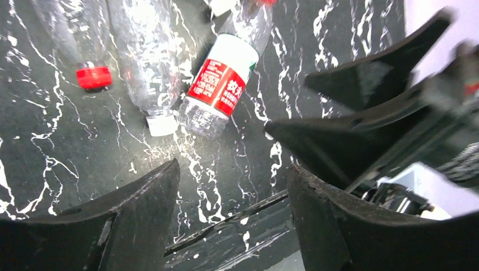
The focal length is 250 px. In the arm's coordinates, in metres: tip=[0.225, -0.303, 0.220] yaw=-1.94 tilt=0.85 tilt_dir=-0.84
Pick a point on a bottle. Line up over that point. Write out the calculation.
Bottle: at (210, 101)
Spot straight below the gripper: (172, 136)
Gap right in the image ≈ 0.041 m
Gap up in the image ≈ 0.042 m
Image right, in the arm's axes = (cos(yaw), sin(yaw)) = (cos(-1.94), sin(-1.94)) = (-0.361, -0.933)
Image up, in the arm's axes = (-sin(yaw), cos(yaw)) = (0.933, -0.361)
Move = gap right × image right + gap up × image up = 0.041 × (-0.361, -0.933) + 0.042 × (0.933, -0.361) = (0.024, -0.053) m
Goal = tip + move = (0.225, -0.303) + (0.024, -0.053) = (0.249, -0.356) m
Length of the move = √(0.024² + (-0.053)²) = 0.058 m
Lined up already (within 0.02 m)? 0.058 ≥ 0.02, so no
